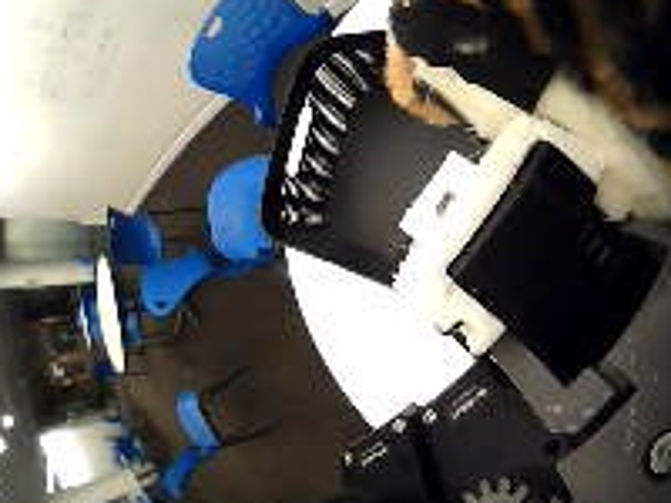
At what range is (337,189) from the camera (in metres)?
0.42

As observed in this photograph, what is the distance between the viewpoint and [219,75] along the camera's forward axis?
684 mm

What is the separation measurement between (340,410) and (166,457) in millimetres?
4380

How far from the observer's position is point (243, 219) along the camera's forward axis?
101.4cm

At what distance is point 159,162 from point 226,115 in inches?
43.13

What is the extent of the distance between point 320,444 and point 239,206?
1528mm

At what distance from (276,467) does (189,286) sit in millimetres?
1904

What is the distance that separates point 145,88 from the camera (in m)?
1.41

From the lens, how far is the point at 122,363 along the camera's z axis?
131.3cm

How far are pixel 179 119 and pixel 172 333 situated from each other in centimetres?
217.2

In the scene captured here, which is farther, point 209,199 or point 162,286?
point 209,199

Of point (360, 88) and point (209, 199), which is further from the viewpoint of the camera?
point (209, 199)

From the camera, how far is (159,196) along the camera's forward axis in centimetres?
259.1

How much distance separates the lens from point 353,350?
1.346 ft

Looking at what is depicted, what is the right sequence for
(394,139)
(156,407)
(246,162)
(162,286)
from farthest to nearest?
1. (156,407)
2. (246,162)
3. (162,286)
4. (394,139)

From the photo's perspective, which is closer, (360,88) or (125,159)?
(360,88)

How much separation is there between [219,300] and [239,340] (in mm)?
371

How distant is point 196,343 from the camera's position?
2118 mm

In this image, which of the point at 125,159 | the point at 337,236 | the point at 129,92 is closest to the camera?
the point at 337,236

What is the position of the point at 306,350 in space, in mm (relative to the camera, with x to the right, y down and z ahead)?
(-170, 594, 1446)

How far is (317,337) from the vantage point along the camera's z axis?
44.7 centimetres

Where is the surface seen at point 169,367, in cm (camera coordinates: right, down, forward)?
(-199.5, 139.7, 251.4)

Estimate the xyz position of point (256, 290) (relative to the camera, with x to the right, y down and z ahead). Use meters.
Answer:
(-0.538, 0.264, 1.666)
